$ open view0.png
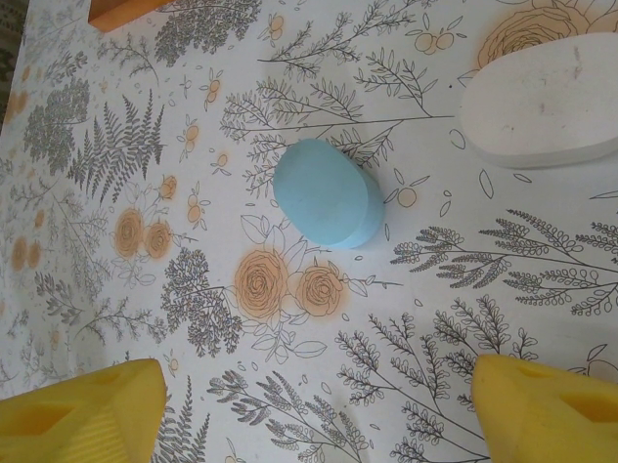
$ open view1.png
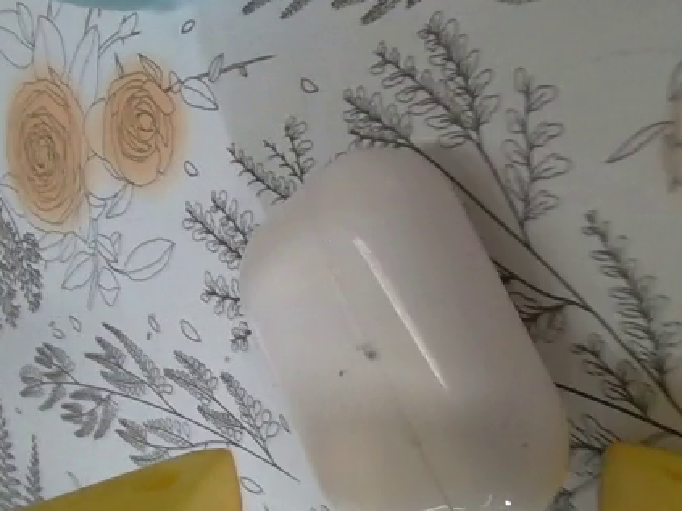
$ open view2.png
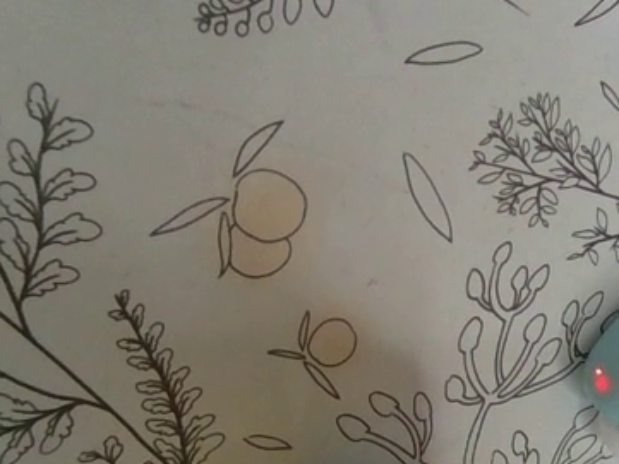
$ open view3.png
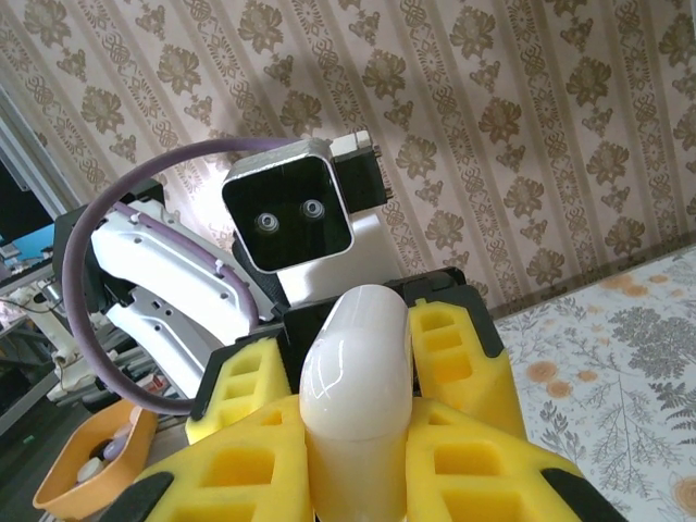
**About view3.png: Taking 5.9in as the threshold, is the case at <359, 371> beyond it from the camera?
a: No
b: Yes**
a: No

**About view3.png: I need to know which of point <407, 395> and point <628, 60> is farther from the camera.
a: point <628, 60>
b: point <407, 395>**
a: point <628, 60>

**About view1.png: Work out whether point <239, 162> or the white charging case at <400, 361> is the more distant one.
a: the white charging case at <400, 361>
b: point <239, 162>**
b: point <239, 162>

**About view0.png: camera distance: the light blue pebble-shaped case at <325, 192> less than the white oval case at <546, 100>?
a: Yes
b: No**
b: No

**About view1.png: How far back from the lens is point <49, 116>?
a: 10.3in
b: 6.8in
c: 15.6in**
b: 6.8in

